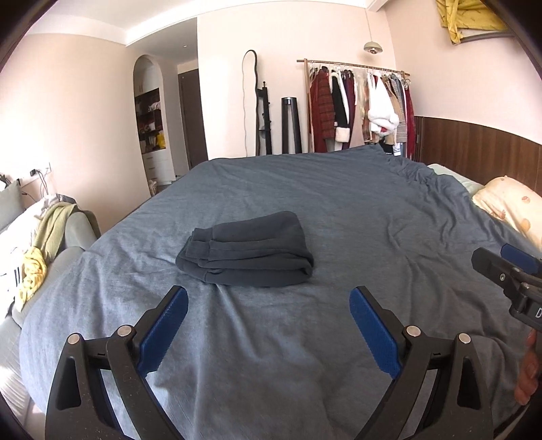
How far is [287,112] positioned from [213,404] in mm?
2034

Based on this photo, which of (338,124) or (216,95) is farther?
(216,95)

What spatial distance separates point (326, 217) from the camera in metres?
0.611

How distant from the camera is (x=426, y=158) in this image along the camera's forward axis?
4.438 ft

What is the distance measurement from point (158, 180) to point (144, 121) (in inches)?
49.96

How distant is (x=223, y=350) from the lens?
0.244 metres

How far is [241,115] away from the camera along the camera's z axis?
182.8 centimetres

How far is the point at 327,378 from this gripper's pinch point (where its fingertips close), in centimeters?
18.3

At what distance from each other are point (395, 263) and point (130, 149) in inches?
111.85

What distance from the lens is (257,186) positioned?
0.918 meters

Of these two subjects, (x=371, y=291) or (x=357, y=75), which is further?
(x=357, y=75)

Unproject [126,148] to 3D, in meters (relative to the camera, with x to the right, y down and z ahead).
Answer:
(-1.755, -1.016, 1.984)

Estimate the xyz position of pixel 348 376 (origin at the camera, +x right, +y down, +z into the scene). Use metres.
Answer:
(0.103, 0.188, 0.208)

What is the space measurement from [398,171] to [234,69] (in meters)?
1.758

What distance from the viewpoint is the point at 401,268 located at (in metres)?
0.385

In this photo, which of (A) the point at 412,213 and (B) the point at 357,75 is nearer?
(A) the point at 412,213

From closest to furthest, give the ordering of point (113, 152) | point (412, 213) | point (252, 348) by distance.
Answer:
point (252, 348)
point (412, 213)
point (113, 152)

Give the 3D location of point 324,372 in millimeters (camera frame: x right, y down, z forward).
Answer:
(71, 180, 217)

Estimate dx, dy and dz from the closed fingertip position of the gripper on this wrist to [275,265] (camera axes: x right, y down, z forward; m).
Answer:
(0.013, 0.030, 0.260)

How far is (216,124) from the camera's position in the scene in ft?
6.301

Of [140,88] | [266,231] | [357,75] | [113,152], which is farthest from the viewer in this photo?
[140,88]

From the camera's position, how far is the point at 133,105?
192.1 centimetres

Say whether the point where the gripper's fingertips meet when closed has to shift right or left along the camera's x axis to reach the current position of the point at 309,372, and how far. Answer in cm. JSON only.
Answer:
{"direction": "right", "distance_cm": 5.2}

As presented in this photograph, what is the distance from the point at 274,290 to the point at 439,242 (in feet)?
1.598

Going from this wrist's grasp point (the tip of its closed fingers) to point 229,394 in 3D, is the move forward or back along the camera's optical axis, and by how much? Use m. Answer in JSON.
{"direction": "forward", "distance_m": 0.047}

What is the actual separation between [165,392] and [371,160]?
1559 millimetres

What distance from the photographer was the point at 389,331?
6.6 centimetres
